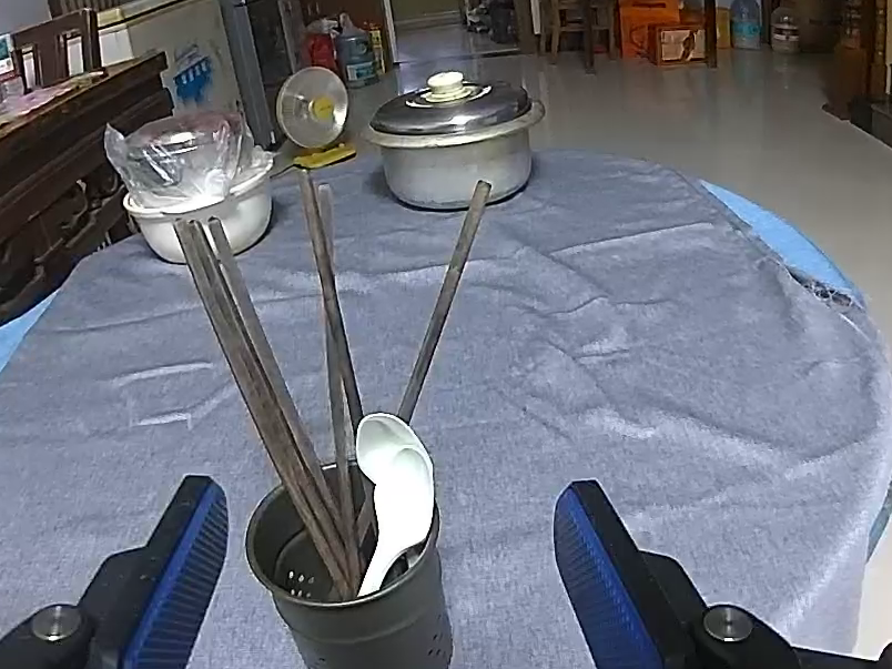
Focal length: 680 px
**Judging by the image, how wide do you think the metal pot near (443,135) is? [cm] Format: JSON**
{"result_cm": 19.1}

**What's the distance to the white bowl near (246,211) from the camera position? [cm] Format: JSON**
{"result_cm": 74.7}

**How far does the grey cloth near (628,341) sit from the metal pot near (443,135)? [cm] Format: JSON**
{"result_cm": 33.3}

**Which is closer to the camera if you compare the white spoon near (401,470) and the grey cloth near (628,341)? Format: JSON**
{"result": "white spoon"}

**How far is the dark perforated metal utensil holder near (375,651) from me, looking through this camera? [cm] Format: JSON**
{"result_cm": 26.1}

